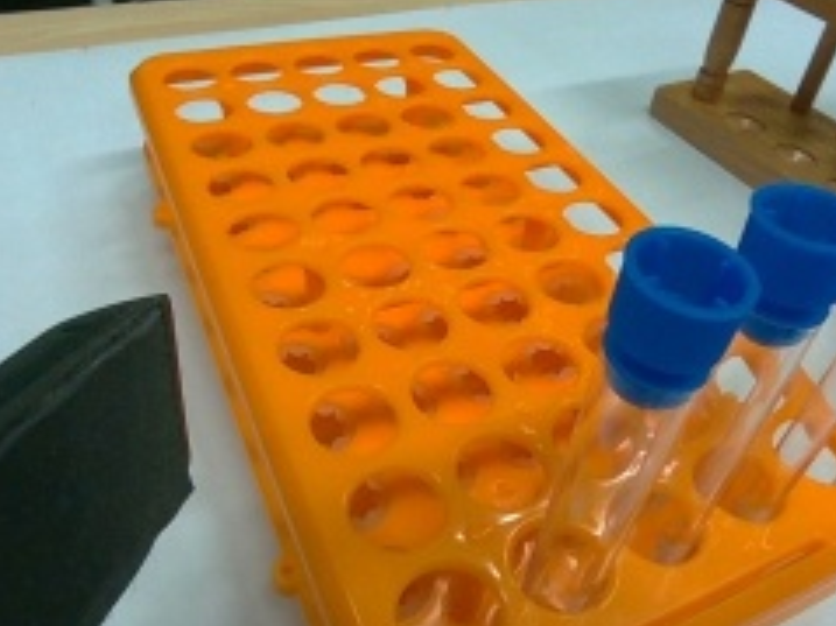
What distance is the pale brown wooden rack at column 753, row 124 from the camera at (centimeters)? 35.7
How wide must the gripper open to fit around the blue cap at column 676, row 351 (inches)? 0.6
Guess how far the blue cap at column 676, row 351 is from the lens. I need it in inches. 3.5
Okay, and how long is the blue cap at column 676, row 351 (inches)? 0.9
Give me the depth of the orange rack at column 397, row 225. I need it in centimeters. 20.8
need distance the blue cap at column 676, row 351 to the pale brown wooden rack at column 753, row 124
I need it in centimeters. 30.1
